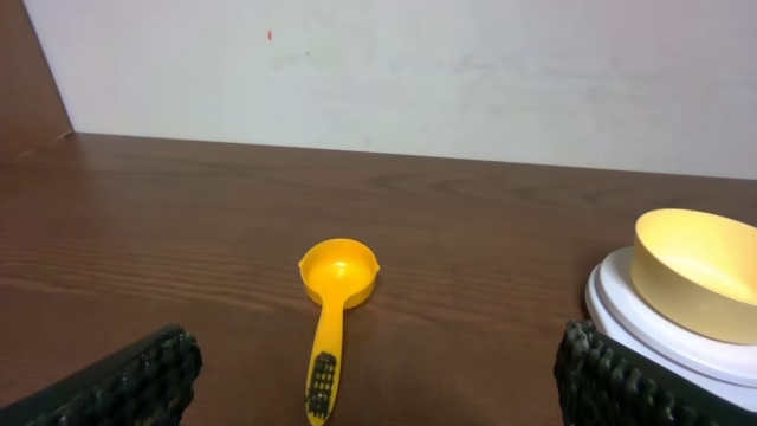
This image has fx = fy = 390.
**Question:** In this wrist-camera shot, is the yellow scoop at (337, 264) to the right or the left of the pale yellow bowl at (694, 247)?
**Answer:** left

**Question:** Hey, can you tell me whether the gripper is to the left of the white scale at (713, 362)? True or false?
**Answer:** true

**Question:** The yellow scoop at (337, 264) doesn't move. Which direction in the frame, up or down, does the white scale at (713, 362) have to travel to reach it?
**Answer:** up

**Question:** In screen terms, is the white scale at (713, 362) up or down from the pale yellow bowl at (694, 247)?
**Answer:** down

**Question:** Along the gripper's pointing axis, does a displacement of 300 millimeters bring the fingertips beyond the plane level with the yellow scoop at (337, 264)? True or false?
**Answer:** true

